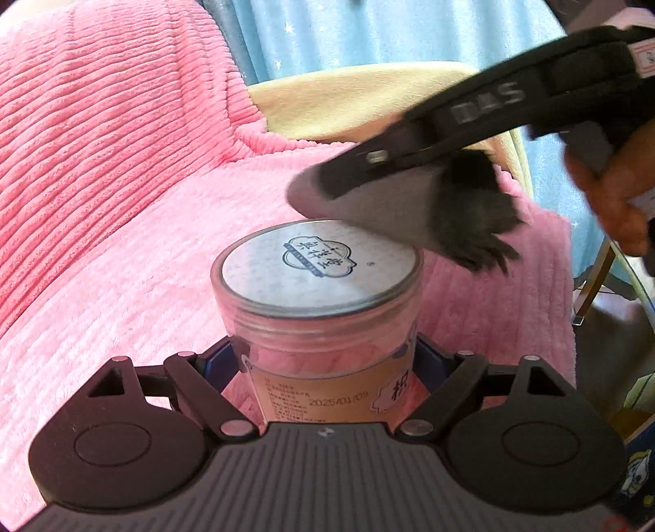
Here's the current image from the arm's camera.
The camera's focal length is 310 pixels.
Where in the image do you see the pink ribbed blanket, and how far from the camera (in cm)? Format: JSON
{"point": [122, 184], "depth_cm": 36.1}
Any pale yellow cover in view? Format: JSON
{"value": true}
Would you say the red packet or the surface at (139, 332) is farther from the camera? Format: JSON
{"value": null}
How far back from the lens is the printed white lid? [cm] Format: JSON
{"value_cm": 10.7}
